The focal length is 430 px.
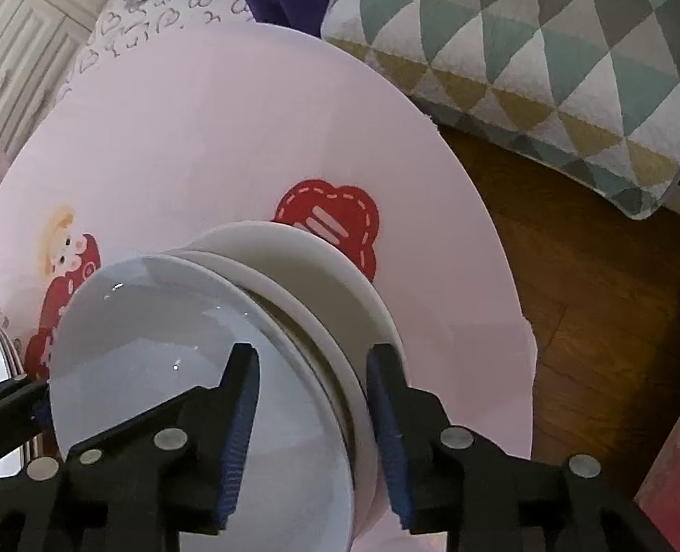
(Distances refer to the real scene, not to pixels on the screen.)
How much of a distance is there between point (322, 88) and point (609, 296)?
0.764 metres

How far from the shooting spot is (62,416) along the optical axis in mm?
142

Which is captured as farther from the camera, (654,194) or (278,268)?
(654,194)

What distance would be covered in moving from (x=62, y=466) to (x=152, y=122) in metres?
0.276

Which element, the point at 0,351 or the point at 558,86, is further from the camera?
the point at 558,86

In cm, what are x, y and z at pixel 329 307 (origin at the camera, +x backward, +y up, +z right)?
(-12.8, -0.9, -0.3)

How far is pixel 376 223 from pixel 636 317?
2.543 ft

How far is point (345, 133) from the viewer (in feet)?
0.711

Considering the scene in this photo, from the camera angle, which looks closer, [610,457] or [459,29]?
[459,29]

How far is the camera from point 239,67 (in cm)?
25.7

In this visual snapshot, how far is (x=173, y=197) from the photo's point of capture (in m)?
0.258

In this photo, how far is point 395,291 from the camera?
0.633 feet

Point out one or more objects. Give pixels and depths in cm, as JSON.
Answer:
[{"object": "bed", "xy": [529, 64], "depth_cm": 49.9}]

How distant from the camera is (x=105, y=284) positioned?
0.130m

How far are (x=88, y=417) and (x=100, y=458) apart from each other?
0.300 feet

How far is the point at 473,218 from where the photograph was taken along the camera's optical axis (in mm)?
184

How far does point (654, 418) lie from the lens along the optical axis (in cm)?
66.0

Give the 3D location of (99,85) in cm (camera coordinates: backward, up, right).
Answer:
(-32.7, 17.5, -22.1)
